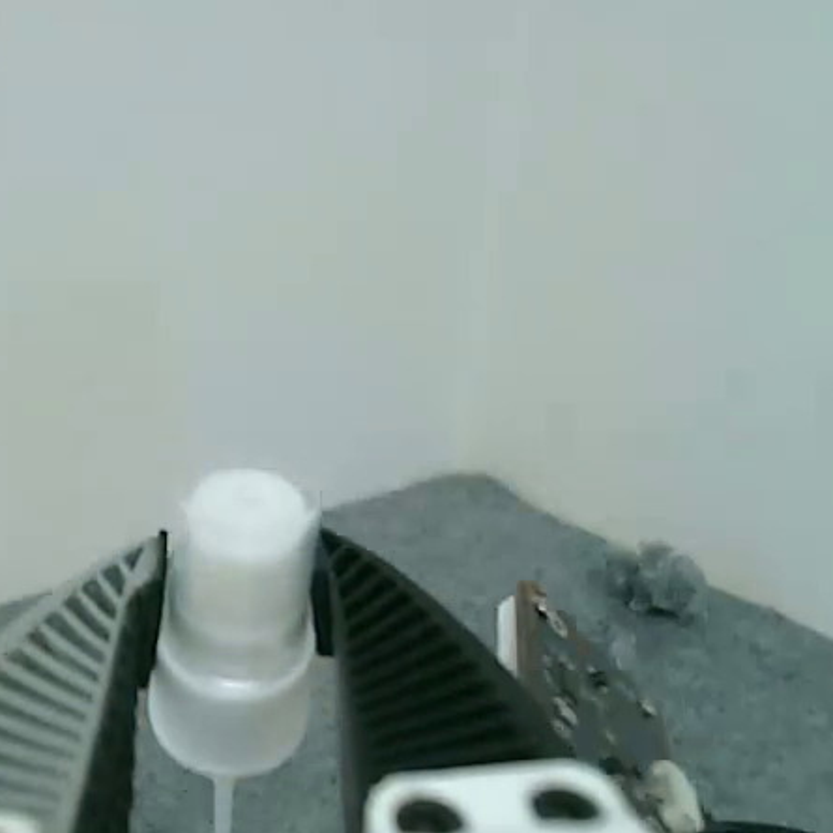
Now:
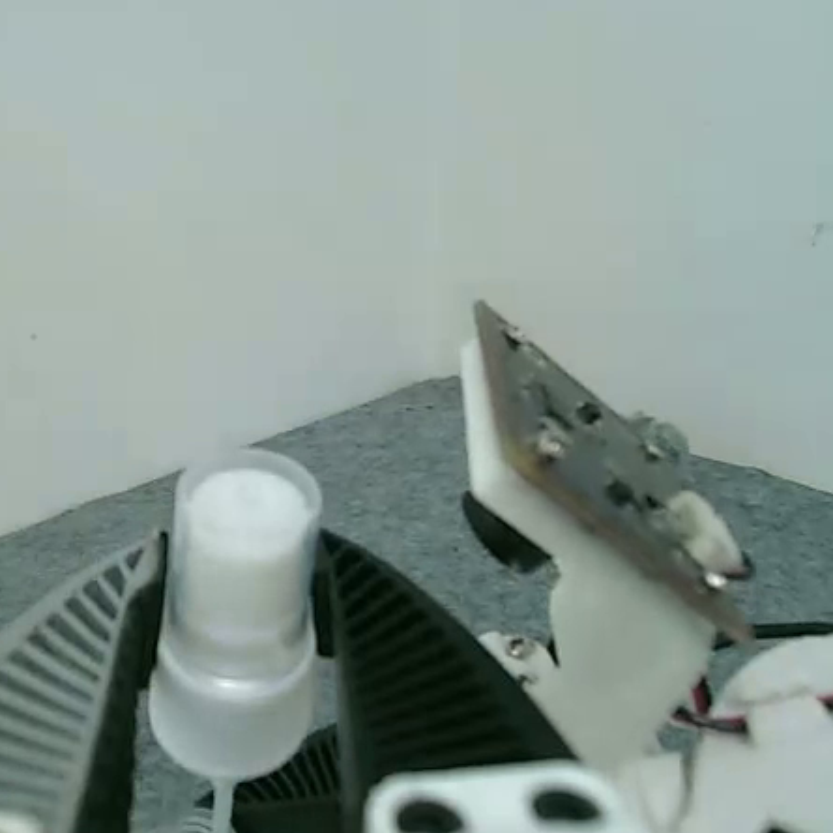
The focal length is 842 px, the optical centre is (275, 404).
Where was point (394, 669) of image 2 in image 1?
on the gripper
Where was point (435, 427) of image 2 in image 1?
[457, 526]
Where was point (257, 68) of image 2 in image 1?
[326, 176]
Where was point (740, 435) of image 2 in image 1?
[758, 574]
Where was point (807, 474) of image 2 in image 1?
[820, 622]
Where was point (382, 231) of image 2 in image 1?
[427, 331]
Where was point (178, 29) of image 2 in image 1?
[258, 139]
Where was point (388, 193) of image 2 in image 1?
[436, 296]
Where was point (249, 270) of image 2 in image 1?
[297, 361]
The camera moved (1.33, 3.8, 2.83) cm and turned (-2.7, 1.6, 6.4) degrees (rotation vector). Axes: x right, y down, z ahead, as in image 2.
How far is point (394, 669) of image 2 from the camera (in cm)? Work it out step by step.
Match in image 1: it moves with the camera, so can't triangulate
Depth ≈ 9.9 cm
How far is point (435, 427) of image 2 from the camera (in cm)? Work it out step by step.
Match in image 1: (457, 526)
Lens distortion: small
Without the rotation = (457, 526) rotated by (2.7, -1.6, -6.4) degrees = (442, 466)
Disparity in y = 466 − 427 = 39 px
Pixels from centre = 466 − 404 = 62 px
Depth = (focal length × move down − pixels from centre × move ahead) / disparity = (842 × 3.8 − 62 × 2.83) / 39 = (3199.6 − 175.46) / 39 = 3024.14 / 39 = 77.5 cm
